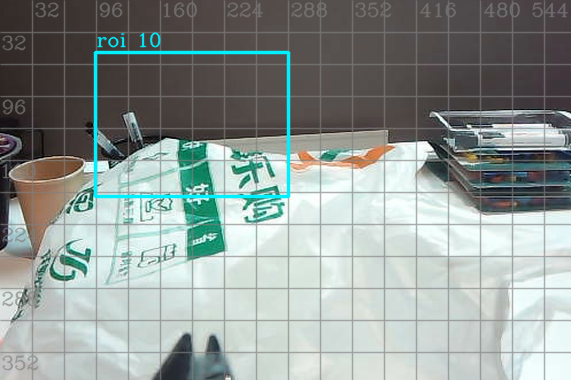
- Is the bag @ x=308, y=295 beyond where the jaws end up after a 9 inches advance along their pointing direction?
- no
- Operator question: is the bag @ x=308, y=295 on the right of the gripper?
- yes
